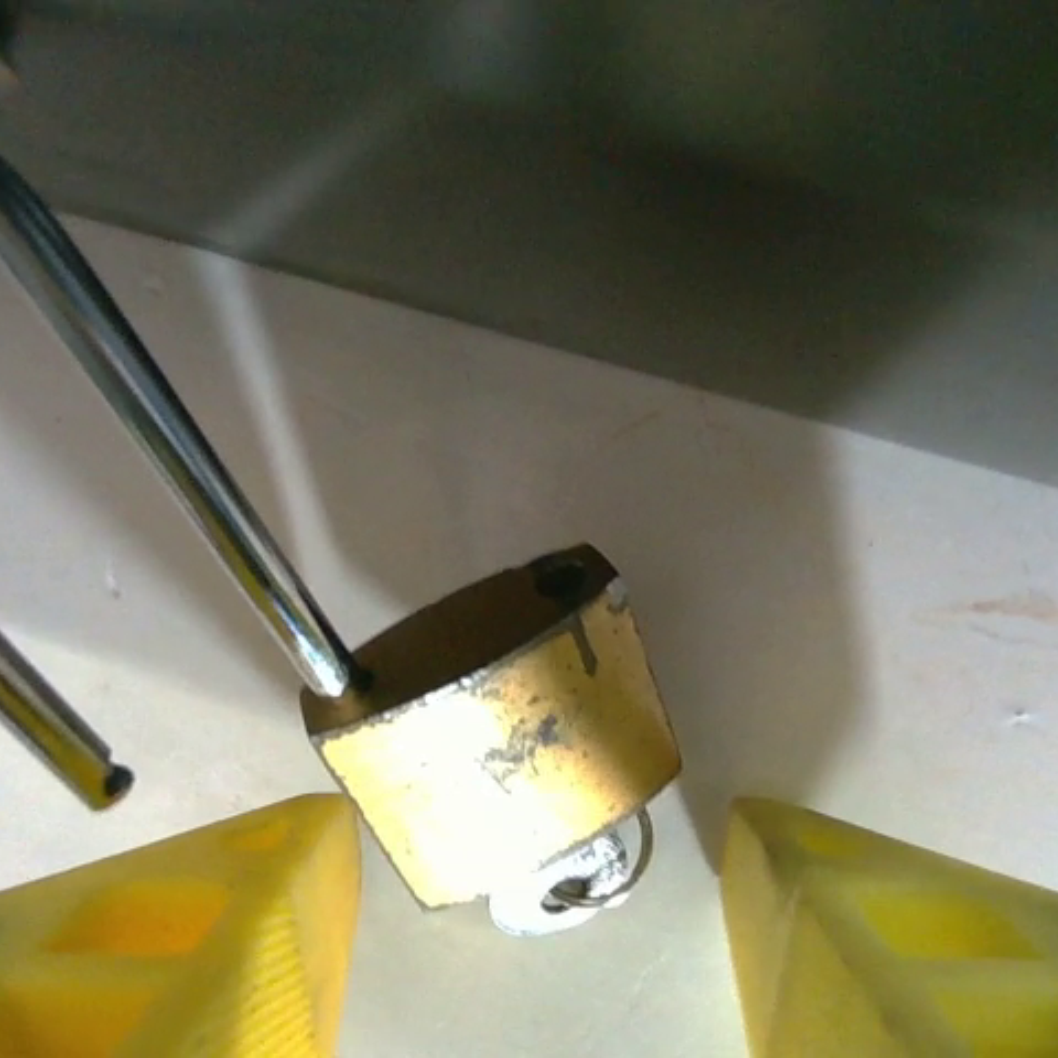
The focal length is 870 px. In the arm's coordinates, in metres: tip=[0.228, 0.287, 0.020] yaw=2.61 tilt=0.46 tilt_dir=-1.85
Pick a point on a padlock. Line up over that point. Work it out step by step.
Padlock: pixel (497, 739)
Spot straight below the gripper: (545, 839)
Offset right in the picture ≈ -0.002 m
Offset up in the picture ≈ 0.016 m
Picture right, in the arm's axes = (cos(yaw), sin(yaw)) = (cos(2.61), sin(2.61)) = (-0.862, 0.507)
Picture up, in the arm's axes = (-sin(yaw), cos(yaw)) = (-0.507, -0.862)
Move = offset right × picture right + offset up × picture up = -0.002 × (-0.862, 0.507) + 0.016 × (-0.507, -0.862) = (-0.006, -0.015) m
New position = tip + move = (0.228, 0.287) + (-0.006, -0.015) = (0.222, 0.272) m
Length of the move = √((-0.006)² + (-0.015)²) = 0.016 m
Lined up already (within 0.02 m)? 0.016 < 0.02, so yes
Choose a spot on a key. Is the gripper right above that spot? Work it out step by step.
Key: pixel (571, 889)
Spot straight below the gripper: (545, 839)
Offset right in the picture ≈ 0.003 m
Offset up in the picture ≈ -0.004 m
Picture right, in the arm's axes = (cos(yaw), sin(yaw)) = (cos(2.61), sin(2.61)) = (-0.862, 0.507)
Picture up, in the arm's axes = (-sin(yaw), cos(yaw)) = (-0.507, -0.862)
Move = offset right × picture right + offset up × picture up = 0.003 × (-0.862, 0.507) + (-0.004) × (-0.507, -0.862) = (-0.001, 0.005) m
New position = tip + move = (0.228, 0.287) + (-0.001, 0.005) = (0.227, 0.292) m
Length of the move = √((-0.001)² + 0.005²) = 0.005 m
Lined up (within 0.02 m)? 0.005 < 0.02, so yes
